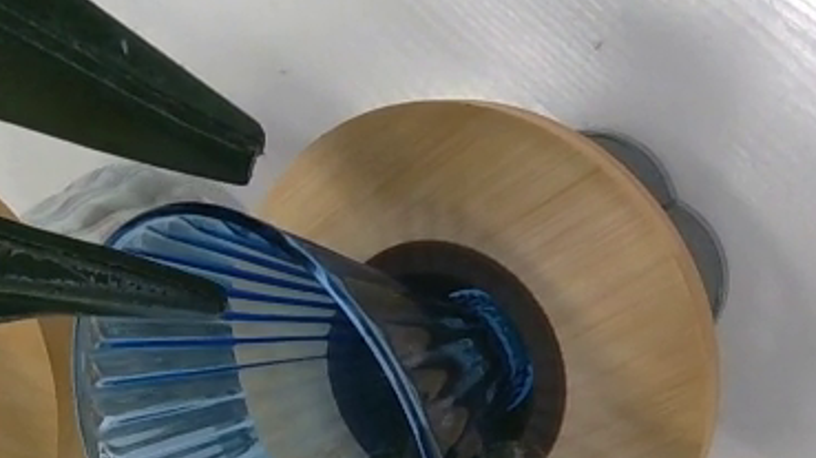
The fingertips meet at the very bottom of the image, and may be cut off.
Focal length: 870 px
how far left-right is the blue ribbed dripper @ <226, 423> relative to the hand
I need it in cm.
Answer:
5 cm to the left
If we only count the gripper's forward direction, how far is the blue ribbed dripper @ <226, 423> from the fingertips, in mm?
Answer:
25 mm
